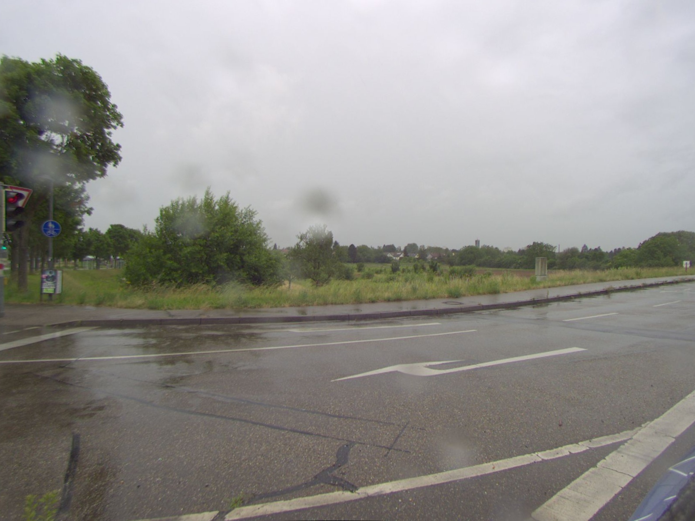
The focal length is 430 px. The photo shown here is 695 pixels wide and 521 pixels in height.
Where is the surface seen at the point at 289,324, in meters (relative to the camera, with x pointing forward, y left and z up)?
(10.80, 1.46, -1.56)

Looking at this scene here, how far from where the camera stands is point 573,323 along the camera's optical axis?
411 inches

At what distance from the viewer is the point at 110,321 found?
35.9 ft

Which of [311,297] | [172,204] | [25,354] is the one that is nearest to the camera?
[311,297]

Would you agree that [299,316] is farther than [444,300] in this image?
No

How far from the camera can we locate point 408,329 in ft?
32.4

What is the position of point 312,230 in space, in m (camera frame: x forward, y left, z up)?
(49.02, 4.01, 3.27)

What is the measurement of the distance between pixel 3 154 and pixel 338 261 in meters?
35.5

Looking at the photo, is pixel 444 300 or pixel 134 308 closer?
pixel 134 308

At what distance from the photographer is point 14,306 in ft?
48.1

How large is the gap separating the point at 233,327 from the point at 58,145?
14651 mm

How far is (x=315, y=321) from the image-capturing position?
1160cm

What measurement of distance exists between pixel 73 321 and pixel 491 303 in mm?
12482

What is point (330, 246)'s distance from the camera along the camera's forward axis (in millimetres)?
50617

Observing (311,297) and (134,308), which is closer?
(134,308)

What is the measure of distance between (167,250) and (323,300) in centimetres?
1161

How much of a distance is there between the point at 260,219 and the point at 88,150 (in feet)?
30.1

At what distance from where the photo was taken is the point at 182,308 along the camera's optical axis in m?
13.1

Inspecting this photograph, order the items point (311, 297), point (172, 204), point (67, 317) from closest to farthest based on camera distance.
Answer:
point (67, 317), point (311, 297), point (172, 204)

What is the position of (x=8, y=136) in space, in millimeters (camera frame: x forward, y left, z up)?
(16294, 13119, 4616)

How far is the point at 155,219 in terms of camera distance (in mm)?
21664

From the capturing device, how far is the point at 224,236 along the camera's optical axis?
20622 millimetres

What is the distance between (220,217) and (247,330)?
1327cm
